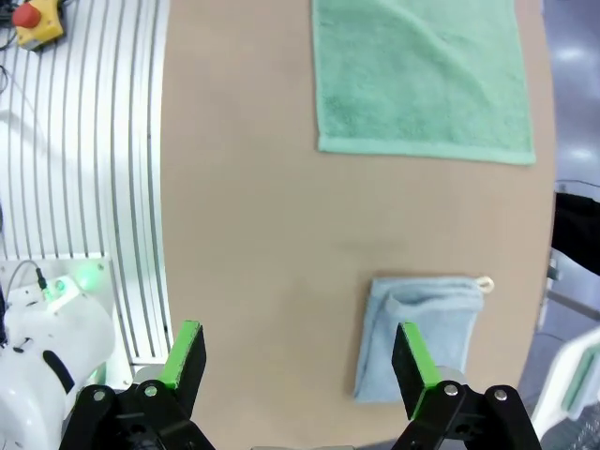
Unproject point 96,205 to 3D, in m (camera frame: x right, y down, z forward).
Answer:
(-0.317, -0.041, 0.457)

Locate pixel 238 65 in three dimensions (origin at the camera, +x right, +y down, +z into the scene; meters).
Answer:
(-0.069, -0.183, 0.338)

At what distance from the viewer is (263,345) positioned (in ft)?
1.313

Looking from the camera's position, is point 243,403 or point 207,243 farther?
point 243,403

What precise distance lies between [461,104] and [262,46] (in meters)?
0.267

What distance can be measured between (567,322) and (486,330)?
1.809 m

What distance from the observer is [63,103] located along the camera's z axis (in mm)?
415

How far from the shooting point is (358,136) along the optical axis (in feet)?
1.238

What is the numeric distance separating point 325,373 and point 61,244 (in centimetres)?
45.4

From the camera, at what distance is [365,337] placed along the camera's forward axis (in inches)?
16.25

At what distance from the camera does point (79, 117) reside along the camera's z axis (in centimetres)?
42.6

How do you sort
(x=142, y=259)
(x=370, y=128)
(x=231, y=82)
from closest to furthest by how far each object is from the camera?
(x=231, y=82) < (x=370, y=128) < (x=142, y=259)

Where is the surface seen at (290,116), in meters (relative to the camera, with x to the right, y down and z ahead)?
(-0.013, -0.127, 0.360)

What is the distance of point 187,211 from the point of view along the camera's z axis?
35.5 cm

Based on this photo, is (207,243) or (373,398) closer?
(207,243)

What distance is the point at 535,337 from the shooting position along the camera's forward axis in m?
1.651

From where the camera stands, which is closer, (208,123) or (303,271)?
(208,123)

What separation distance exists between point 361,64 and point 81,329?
20.11 inches

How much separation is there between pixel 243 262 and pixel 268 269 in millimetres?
30

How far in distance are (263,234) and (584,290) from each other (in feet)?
7.506

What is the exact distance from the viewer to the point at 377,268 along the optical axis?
0.412 meters

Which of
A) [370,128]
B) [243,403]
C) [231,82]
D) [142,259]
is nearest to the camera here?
[231,82]

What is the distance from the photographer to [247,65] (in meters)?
0.340
